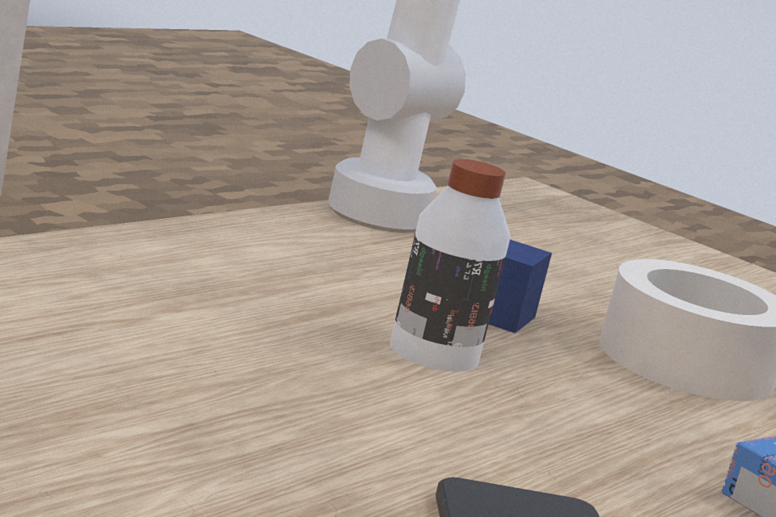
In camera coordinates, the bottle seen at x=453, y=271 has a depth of eighty-three centimetres.
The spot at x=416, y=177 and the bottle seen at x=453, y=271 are twenty-nine centimetres apart.
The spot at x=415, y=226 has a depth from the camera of one hundred ten centimetres.
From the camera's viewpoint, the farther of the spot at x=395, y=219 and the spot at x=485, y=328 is the spot at x=395, y=219.
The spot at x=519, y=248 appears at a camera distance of ninety-five centimetres.
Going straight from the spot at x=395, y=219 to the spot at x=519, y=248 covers fifteen centimetres.
